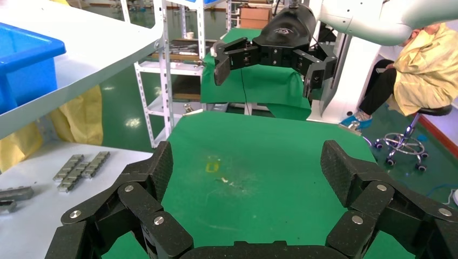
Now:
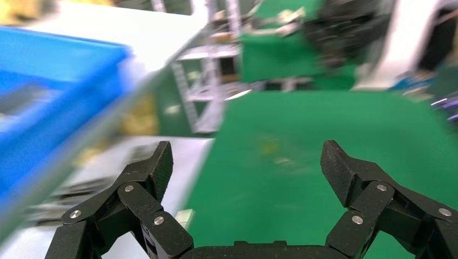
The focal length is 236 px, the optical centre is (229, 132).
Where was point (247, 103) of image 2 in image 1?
[200, 121]
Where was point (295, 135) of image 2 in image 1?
[242, 156]
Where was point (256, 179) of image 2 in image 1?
[196, 197]
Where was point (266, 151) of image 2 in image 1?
[211, 170]
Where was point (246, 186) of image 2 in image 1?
[183, 204]
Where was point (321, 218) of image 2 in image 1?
[255, 241]
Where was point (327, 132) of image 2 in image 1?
[272, 156]
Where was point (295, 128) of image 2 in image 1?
[243, 150]
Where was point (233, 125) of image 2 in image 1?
[183, 141]
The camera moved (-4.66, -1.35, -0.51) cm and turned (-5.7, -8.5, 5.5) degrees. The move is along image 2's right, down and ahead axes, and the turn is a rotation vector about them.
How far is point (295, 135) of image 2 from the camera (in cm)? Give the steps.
Same point in image 1: (242, 156)
Lens distortion: small
Corrected for the turn = (242, 156) rotated by (5.7, 8.5, -5.5) degrees = (279, 130)
Parallax in x = 279 - 295 = -16 px
Pixels from centre = 279 - 229 = 50 px
Depth = (focal length * move right - pixels from centre * move ahead) / parallax = (236 * (-4.66) - 50 * (-0.51)) / (-16) = (-1099.76 - (-25.5)) / (-16) = -1074.26 / (-16) = 67.1 cm
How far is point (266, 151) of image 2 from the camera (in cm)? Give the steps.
Same point in image 1: (211, 170)
Lens distortion: small
Corrected for the turn = (211, 170) rotated by (5.7, 8.5, -5.5) degrees = (249, 146)
Parallax in x = 249 - 266 = -17 px
Pixels from centre = 249 - 229 = 20 px
Depth = (focal length * move right - pixels from centre * move ahead) / parallax = (236 * (-4.66) - 20 * (-0.51)) / (-17) = (-1099.76 - (-10.2)) / (-17) = -1089.56 / (-17) = 64.1 cm
